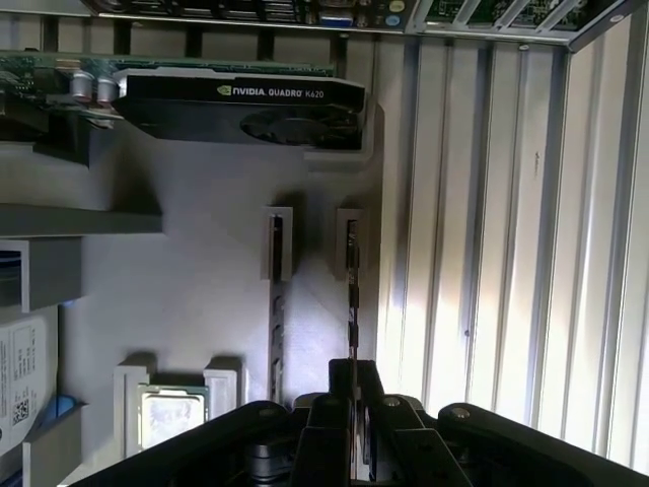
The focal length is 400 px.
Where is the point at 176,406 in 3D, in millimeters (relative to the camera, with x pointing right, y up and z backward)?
(-77, -82, -207)

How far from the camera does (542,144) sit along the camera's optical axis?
8.45 inches

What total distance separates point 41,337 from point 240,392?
10.4 cm

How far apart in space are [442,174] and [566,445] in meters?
0.152

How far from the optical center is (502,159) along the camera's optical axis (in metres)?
0.215

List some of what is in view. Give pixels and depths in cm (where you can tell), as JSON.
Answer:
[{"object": "graphics card", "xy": [244, 101], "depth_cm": 13.7}, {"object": "ram", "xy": [352, 289]}, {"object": "grey parts tray", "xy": [204, 294], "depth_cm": 21.4}]

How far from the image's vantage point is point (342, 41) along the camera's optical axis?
0.211 m

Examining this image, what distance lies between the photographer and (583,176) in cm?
21.6

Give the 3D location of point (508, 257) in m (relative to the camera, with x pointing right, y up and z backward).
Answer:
(0.100, -0.005, -0.219)

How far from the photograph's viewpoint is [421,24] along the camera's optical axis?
19.3 centimetres

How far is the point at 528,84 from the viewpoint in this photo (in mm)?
213

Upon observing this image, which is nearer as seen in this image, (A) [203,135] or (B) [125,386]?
(A) [203,135]

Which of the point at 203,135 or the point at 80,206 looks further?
the point at 80,206

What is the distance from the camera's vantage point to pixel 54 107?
0.570 ft

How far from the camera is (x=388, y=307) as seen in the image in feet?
0.720

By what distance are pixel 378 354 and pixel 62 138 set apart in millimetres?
196

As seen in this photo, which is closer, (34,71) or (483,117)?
(34,71)

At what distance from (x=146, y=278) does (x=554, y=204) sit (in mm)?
224
